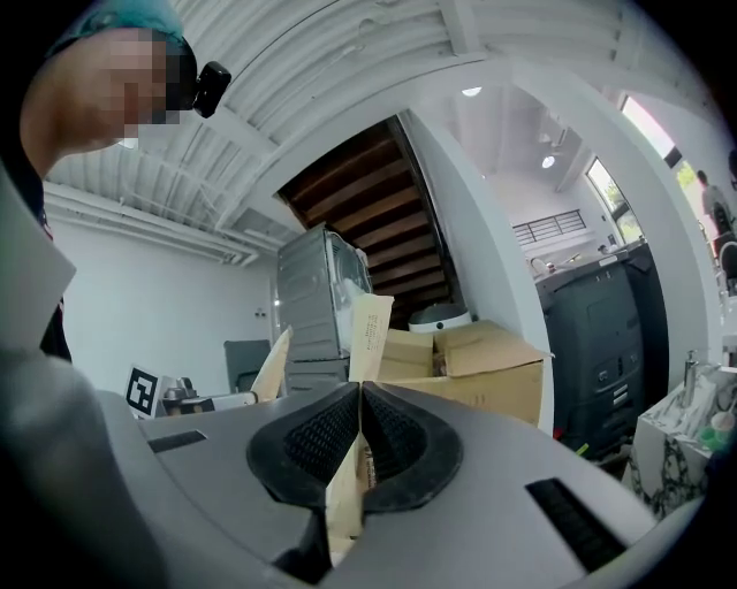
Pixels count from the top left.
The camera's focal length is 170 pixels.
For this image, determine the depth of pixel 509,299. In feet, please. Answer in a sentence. The distance from the camera to pixel 509,299 comes out to 1.8 ft.
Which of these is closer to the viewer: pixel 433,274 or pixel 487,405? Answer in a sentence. Weighing pixel 433,274 against pixel 487,405 for camera distance, the nearer is pixel 487,405.
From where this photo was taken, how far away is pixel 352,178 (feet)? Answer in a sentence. The camera depth at pixel 352,178 is 4.7 ft.
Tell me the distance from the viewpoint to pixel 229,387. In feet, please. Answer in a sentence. The photo places pixel 229,387 at a depth of 5.0 ft.
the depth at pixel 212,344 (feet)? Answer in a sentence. The camera depth at pixel 212,344 is 5.4 ft.
